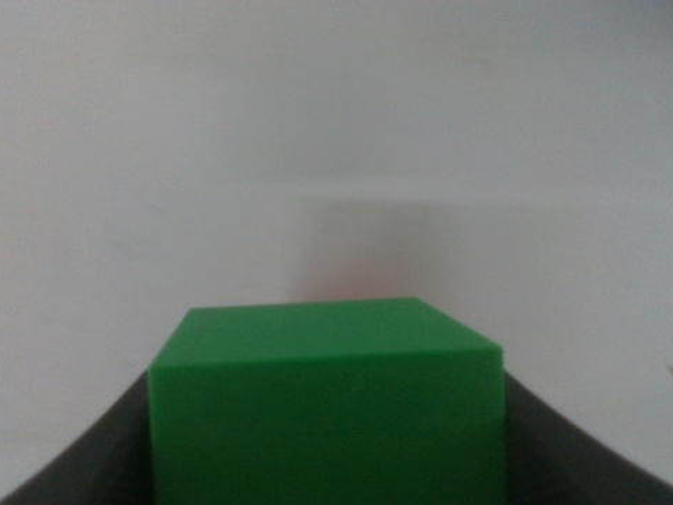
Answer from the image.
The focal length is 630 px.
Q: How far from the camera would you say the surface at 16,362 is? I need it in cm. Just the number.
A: 23.2
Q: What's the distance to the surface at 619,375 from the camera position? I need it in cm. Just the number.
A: 26.8
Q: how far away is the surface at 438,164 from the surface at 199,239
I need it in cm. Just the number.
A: 10.2
